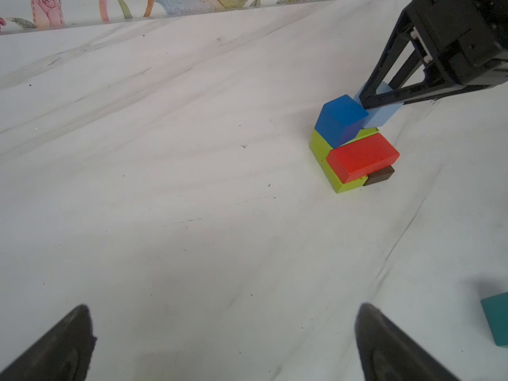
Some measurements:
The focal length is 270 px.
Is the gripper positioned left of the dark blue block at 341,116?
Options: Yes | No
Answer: Yes
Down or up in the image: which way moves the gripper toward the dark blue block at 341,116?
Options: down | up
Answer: up
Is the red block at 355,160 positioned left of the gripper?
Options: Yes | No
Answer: No
